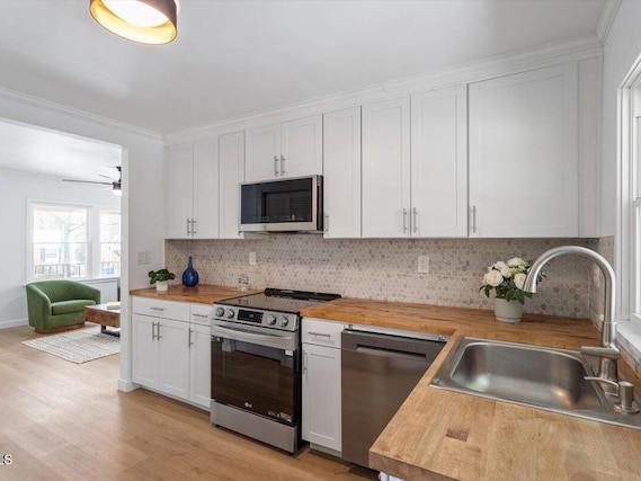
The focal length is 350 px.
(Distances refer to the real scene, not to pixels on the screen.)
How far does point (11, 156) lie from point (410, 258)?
17.6 feet

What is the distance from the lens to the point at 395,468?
754mm

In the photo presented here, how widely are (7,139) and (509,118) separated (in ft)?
16.4

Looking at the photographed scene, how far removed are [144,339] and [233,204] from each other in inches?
56.8

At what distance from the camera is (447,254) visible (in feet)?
7.94

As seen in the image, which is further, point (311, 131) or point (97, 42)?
point (311, 131)

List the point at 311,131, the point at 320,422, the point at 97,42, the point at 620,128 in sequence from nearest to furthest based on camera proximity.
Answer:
the point at 620,128 → the point at 97,42 → the point at 320,422 → the point at 311,131

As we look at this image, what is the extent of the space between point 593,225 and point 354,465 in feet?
6.38

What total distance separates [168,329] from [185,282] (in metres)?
0.64

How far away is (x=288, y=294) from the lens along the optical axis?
3023mm

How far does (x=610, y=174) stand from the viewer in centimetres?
155

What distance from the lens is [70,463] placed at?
7.37ft

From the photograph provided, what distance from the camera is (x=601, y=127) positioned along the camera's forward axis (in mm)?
1730

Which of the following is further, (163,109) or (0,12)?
(163,109)

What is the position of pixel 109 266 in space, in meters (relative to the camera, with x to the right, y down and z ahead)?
(-4.11, 0.51, 7.09)

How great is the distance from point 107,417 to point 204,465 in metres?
1.13

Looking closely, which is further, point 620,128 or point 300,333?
point 300,333

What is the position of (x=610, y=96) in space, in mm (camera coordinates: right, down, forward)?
(1343, -669, 1584)

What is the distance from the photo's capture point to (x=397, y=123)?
2315mm

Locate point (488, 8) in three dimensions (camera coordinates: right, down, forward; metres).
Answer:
(0.75, -1.04, 1.55)

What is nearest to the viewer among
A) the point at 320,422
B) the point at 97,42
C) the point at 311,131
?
the point at 97,42

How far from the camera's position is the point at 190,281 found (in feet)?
11.7

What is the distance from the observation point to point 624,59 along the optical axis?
135 centimetres
